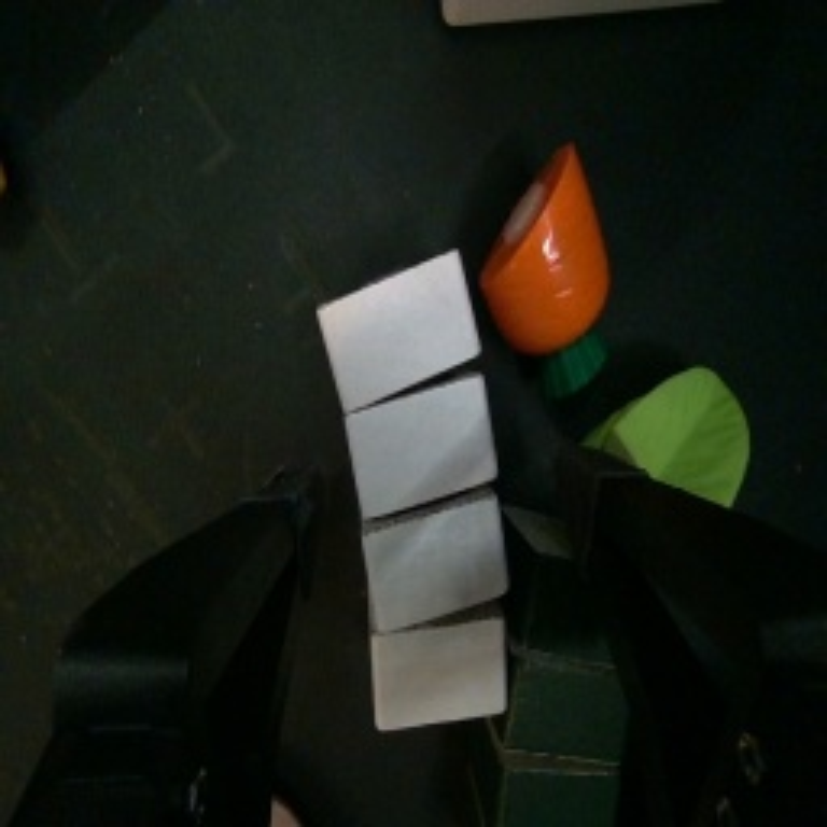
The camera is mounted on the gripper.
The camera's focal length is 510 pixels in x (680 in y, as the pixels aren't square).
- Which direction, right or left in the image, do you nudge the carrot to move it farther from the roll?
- Right.
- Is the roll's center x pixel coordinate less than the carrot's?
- Yes.
